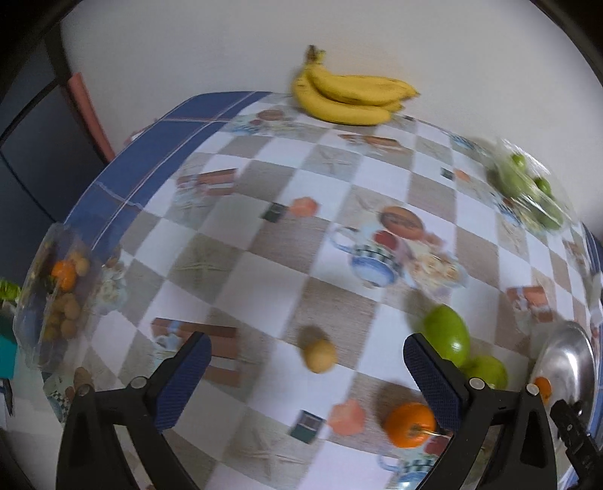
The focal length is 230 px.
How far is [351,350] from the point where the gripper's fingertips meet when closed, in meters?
0.066

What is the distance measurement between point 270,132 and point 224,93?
0.292 meters

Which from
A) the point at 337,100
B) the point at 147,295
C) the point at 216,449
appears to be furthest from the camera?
the point at 337,100

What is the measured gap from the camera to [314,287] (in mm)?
199

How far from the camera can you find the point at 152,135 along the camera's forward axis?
14.40 inches

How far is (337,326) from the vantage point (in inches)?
7.21

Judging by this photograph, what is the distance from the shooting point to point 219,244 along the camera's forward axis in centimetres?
22.3

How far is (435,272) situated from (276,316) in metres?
0.154

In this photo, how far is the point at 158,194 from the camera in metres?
0.266

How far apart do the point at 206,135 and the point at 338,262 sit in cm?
31.9

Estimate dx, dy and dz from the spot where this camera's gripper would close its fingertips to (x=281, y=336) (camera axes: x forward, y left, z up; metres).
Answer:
(0.050, 0.019, -0.022)

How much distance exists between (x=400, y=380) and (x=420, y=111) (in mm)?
447

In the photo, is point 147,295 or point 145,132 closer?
point 147,295

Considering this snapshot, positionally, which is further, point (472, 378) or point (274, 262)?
point (274, 262)

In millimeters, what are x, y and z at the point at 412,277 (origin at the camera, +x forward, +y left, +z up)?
(199, -99, -11)

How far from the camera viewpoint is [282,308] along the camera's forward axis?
7.56 inches

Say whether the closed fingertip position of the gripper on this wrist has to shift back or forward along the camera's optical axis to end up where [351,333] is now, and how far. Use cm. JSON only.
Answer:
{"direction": "forward", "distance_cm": 4.9}

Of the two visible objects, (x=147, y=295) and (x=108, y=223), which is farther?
(x=108, y=223)

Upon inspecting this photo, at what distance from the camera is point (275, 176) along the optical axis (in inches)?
10.31

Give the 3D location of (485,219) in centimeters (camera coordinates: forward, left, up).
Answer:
(22.8, -23.3, 6.0)

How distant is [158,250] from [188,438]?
0.645ft

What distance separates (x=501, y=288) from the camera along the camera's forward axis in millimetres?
187

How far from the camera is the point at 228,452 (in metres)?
0.134

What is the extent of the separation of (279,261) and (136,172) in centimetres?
32.7

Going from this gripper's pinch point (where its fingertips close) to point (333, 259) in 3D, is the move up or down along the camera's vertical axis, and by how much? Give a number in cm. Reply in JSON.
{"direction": "up", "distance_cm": 4.0}

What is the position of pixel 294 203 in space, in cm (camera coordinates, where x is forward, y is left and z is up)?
(24.2, 1.1, 6.6)

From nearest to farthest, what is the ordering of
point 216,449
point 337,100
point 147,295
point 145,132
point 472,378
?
point 472,378 → point 216,449 → point 147,295 → point 337,100 → point 145,132
